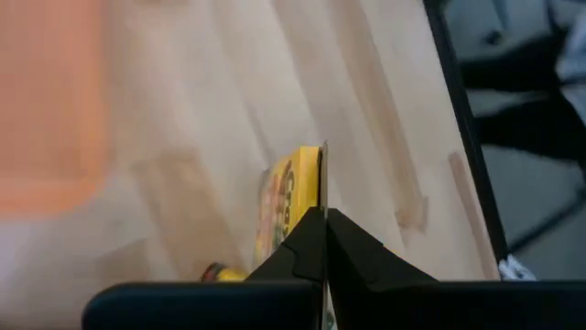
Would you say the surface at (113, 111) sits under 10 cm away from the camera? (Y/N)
N
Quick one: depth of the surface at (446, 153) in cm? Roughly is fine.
Roughly 28 cm
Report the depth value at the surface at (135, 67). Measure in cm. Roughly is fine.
Roughly 19 cm
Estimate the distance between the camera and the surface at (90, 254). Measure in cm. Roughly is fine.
Roughly 18 cm
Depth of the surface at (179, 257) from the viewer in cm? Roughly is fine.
Roughly 20 cm
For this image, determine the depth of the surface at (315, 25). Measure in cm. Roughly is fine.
Roughly 23 cm
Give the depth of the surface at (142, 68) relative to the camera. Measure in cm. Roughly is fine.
Roughly 19 cm
